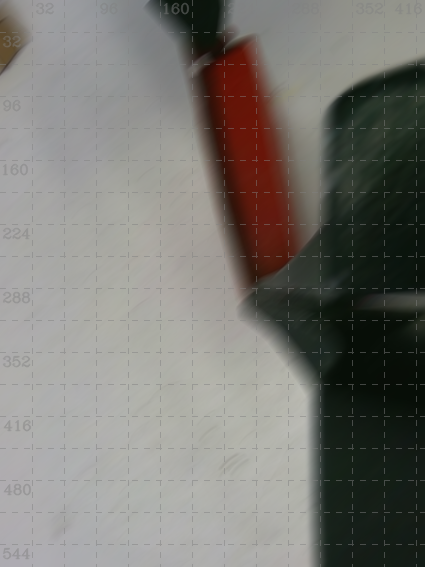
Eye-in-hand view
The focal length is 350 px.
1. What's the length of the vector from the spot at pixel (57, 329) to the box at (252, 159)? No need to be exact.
22 centimeters
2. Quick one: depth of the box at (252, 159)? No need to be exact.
17 centimeters
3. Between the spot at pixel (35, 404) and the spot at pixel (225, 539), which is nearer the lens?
the spot at pixel (225, 539)
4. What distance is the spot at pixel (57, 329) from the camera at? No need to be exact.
30 centimeters
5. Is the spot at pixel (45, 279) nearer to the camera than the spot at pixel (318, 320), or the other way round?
the spot at pixel (318, 320)
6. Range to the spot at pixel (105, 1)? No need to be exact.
29 centimeters
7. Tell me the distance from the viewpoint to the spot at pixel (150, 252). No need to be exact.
27 centimeters
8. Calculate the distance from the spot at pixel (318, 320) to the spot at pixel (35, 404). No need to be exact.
31 centimeters
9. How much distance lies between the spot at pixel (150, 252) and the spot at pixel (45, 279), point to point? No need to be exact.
11 centimeters
